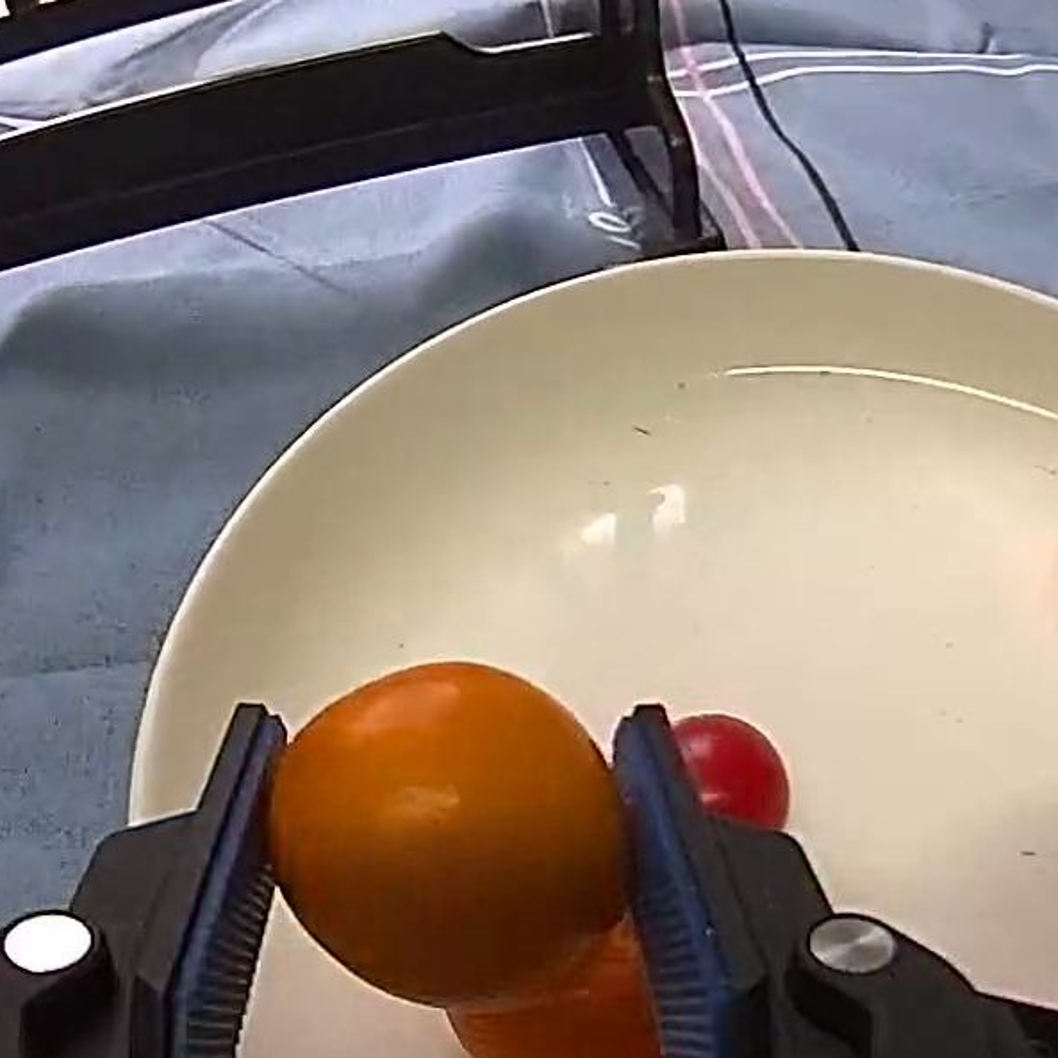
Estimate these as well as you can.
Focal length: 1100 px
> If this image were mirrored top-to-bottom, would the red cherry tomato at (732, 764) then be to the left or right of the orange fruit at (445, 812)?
right
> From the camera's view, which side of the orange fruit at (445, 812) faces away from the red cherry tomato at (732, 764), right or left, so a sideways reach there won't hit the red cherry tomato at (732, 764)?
left
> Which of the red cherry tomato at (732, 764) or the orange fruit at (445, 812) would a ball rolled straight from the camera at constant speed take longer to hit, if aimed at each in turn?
the red cherry tomato
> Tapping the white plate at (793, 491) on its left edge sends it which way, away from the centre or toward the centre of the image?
away from the centre
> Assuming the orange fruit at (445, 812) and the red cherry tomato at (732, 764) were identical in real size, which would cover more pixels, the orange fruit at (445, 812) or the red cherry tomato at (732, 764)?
the orange fruit
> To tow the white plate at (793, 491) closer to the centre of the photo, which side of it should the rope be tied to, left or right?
left
